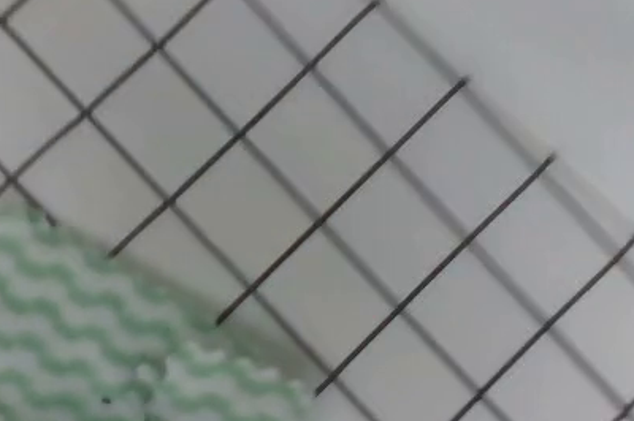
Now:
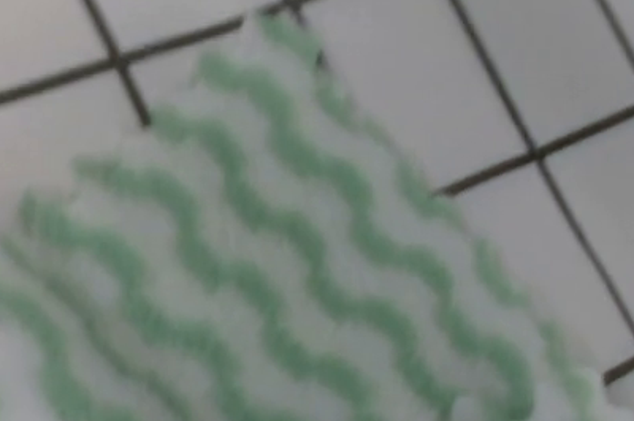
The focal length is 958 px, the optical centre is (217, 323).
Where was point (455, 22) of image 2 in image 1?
[106, 145]
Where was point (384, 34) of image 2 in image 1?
[67, 171]
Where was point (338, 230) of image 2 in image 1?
[63, 292]
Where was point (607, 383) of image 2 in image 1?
[234, 311]
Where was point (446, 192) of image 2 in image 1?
[121, 245]
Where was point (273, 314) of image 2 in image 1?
[41, 346]
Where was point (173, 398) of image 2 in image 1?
[5, 401]
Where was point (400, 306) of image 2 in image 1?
[104, 319]
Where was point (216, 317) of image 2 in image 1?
[14, 357]
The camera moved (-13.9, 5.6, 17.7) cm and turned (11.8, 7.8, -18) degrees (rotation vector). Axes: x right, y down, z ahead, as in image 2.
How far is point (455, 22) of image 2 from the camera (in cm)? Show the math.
Match in image 1: (106, 145)
Lens distortion: small
Without the rotation = (106, 145) rotated by (-11.8, -7.8, 18) degrees = (7, 294)
Shift in x = 7 - 455 = -448 px
Pixels from centre = 7 - 217 = -210 px
Depth = (focal length * move right - pixels from centre * move ahead) / shift = (958 * (-13.9) - (-210) * 17.7) / (-448) = (-13316.2 - (-3717)) / (-448) = -9599.2 / (-448) = 21.4 cm
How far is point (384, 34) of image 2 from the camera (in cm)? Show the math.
Match in image 1: (67, 171)
Lens distortion: small
Without the rotation = (67, 171) rotated by (-11.8, -7.8, 18) degrees = (-40, 305)
Shift in x = -40 - 384 = -424 px
Pixels from centre = -40 - 217 = -257 px
Depth = (focal length * move right - pixels from centre * move ahead) / shift = (958 * (-13.9) - (-257) * 17.7) / (-424) = (-13316.2 - (-4548.9)) / (-424) = -8767.3 / (-424) = 20.7 cm
